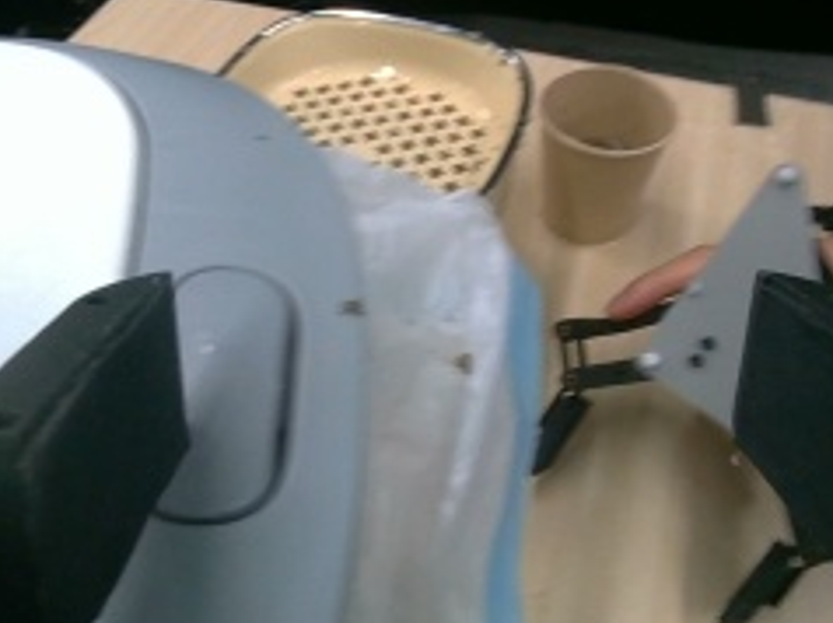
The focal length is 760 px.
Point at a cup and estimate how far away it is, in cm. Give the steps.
Location: (610, 113)
Endpoints: (607, 68), (607, 239)
Size in the image = 239 - 68 = 171 px
True size: about 9.7 cm
Depth = focal length * true size / size in the image = 760 * 9.7 / 171 = 43.1 cm
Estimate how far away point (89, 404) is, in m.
0.069
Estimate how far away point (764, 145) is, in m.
0.509
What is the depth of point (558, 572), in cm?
33.4
